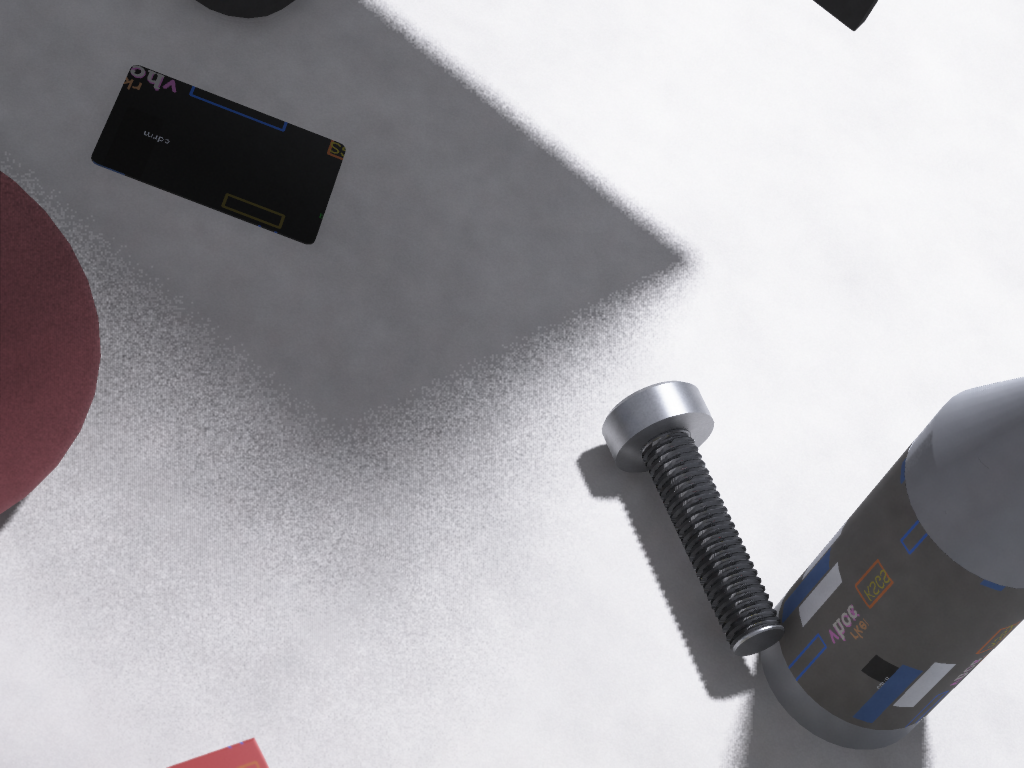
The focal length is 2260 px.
> What's the range from the camera to the bolt at (694, 504)? I need it in centimetres. Don't use digits.
Seventy-eight centimetres
> Depth check: which is nearer the camera, the spot at (865, 463) or the spot at (868, 662)?
The spot at (868, 662)
> Estimate the distance between the camera and the card at (220, 154). I need it in centimetres. Don't use digits.
Eighty-four centimetres
> I want to know how far the spot at (1, 245) is from the camera. I need it in centimetres. Don't use digits.
Seventy-six centimetres
> Estimate, in the real 3D scene, the distance from the spot at (781, 633) to the card at (220, 154). I need it in centimetres. Don't use digits.
Twenty-seven centimetres
> Say the depth of the spot at (781, 633). I need it in centimetres. Don't use digits.
Seventy-seven centimetres
> Could you tell me how far apart the bolt at (694, 504) and the spot at (1, 245) really are? I need it in centimetres. Don't use digits.
Twenty-five centimetres
> From where this photo was taken, how far away is the spot at (467, 530)? I need it in centimetres. Don't use digits.
Seventy-eight centimetres
